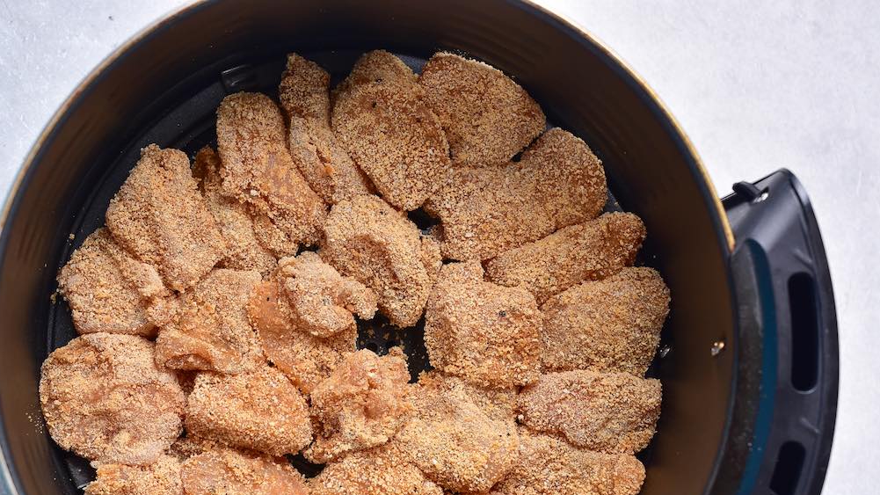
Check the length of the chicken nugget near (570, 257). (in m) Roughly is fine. Around 0.05 meters.
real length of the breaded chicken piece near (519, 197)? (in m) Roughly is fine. Around 0.05 meters.
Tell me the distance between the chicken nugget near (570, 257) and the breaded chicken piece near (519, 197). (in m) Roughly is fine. Around 0.02 meters.
